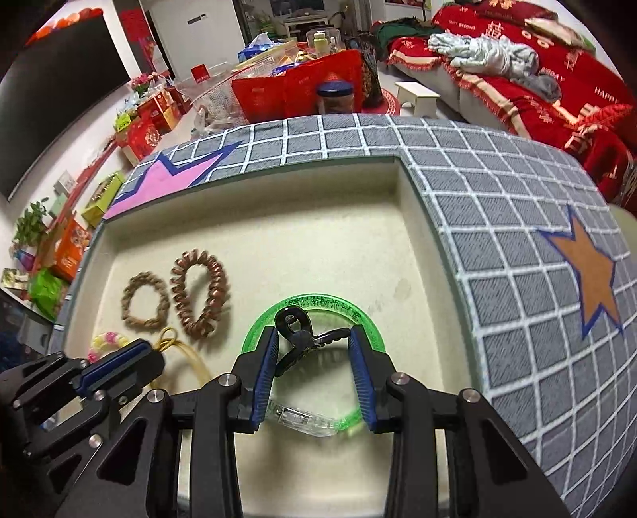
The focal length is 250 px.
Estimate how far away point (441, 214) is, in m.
0.17
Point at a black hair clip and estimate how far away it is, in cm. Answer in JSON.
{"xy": [303, 342], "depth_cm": 11.4}
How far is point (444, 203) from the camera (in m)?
0.17
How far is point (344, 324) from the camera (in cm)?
13.1
